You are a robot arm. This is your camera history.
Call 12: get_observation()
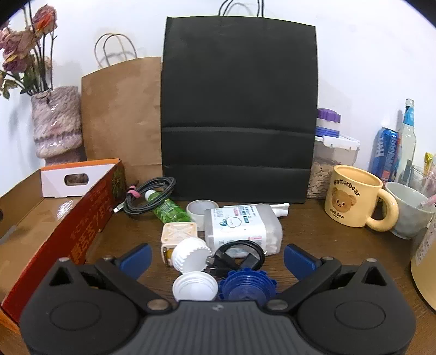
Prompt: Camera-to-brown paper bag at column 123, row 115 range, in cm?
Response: 34.8 cm

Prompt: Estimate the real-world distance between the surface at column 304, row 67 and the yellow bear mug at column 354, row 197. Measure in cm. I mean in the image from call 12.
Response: 22.4 cm

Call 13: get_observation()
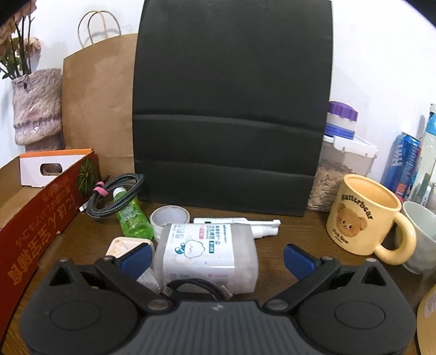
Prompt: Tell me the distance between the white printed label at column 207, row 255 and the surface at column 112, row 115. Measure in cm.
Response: 28.2 cm

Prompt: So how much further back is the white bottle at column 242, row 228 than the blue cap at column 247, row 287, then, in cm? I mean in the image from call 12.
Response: 4.4 cm

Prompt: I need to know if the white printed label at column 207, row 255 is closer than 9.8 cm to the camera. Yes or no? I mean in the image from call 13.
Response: No

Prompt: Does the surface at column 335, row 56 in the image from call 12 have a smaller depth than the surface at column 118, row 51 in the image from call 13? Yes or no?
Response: No

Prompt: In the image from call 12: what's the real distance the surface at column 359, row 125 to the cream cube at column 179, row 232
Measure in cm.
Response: 49.3 cm

